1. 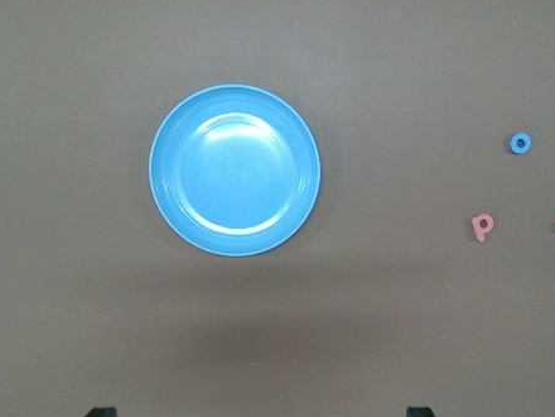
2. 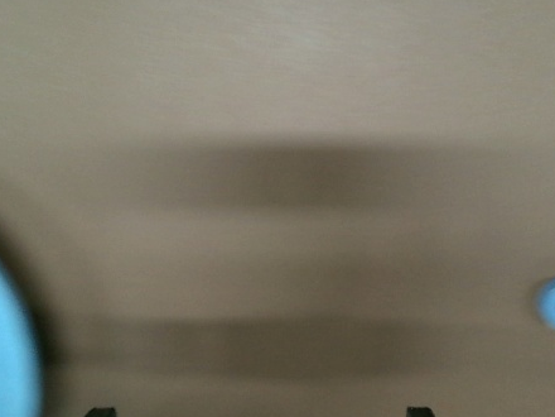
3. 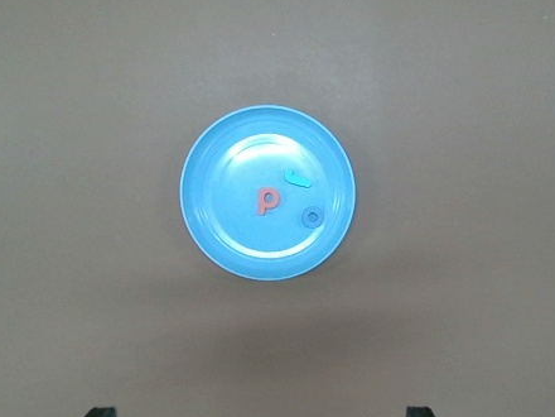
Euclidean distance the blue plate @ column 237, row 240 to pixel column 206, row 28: 244 millimetres.
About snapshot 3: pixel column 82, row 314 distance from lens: 596 millimetres.
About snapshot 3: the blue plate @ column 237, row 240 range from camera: 576 millimetres.
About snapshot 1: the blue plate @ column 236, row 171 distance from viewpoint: 589 millimetres.
